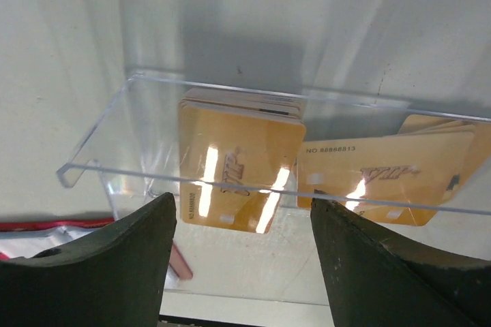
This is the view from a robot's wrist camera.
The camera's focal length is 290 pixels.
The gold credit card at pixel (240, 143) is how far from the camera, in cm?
13.9 cm

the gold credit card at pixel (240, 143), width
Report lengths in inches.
2.2 in

